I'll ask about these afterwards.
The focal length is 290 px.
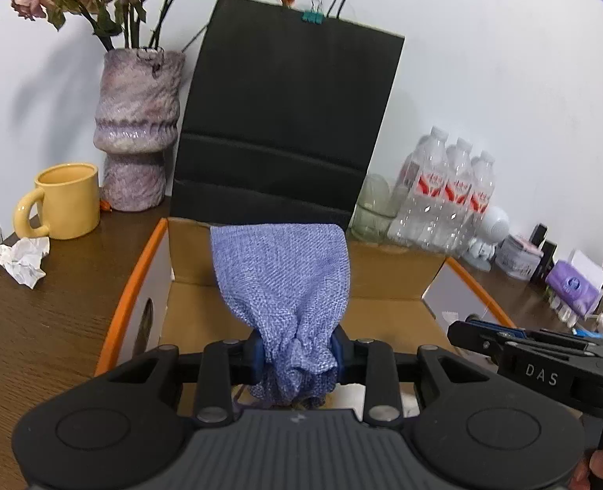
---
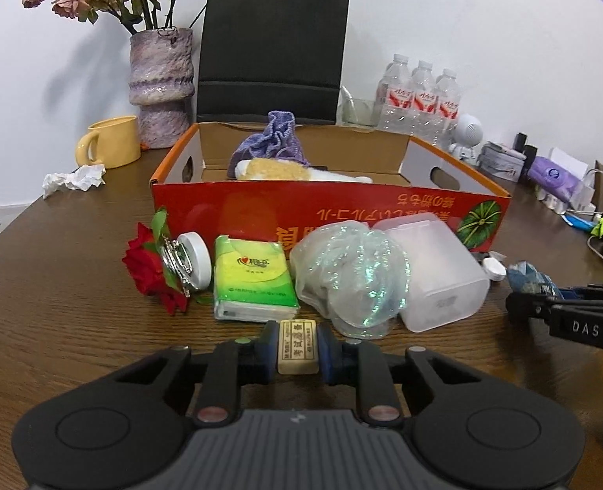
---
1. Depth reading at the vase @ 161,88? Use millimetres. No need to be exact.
432 millimeters
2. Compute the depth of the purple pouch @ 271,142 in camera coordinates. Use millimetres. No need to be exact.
261 millimeters
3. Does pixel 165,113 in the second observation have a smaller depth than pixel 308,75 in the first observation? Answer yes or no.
No
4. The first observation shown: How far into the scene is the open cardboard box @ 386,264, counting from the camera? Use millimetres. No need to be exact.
324 millimeters
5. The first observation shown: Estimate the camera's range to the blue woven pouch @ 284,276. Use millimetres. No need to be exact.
149 millimeters
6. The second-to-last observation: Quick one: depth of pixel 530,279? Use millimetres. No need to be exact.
575 millimeters
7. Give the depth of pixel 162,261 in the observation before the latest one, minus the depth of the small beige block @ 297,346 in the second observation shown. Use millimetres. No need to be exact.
112 millimeters
